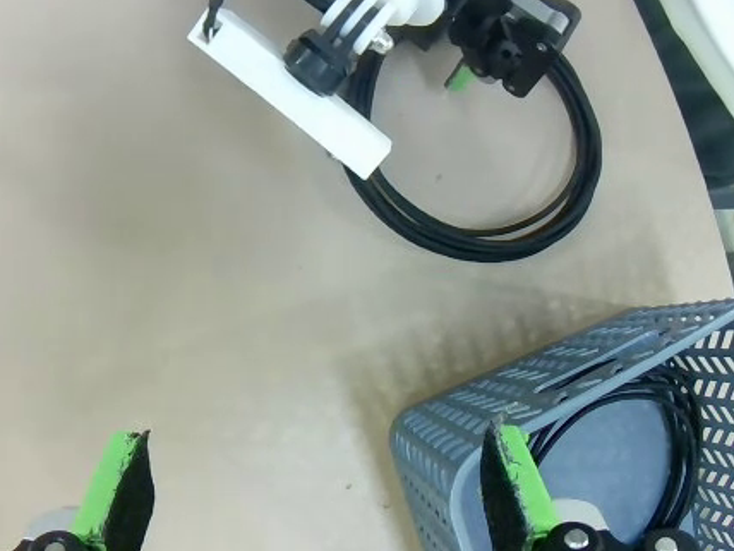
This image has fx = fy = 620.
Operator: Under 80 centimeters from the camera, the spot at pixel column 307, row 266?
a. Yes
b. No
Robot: a
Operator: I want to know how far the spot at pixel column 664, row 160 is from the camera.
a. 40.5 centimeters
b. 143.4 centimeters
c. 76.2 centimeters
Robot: a
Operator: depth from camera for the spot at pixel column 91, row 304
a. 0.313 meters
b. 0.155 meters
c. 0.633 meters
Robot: a
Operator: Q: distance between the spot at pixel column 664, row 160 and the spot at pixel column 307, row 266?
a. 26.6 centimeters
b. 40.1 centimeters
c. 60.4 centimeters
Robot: a
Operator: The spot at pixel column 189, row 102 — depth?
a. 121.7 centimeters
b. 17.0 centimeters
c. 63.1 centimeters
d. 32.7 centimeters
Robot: d
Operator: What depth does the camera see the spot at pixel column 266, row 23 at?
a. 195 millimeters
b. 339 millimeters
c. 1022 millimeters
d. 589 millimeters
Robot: b
